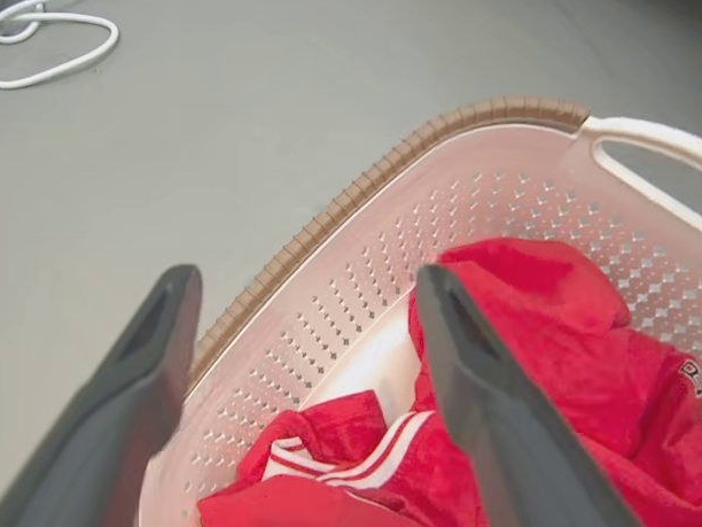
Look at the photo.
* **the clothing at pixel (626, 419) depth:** 11.1 in
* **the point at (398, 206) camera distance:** 11.4 in
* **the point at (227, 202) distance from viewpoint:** 17.6 in
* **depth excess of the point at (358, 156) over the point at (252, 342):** 7.0 in
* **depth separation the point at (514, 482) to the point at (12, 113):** 17.4 in
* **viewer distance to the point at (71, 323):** 16.9 in
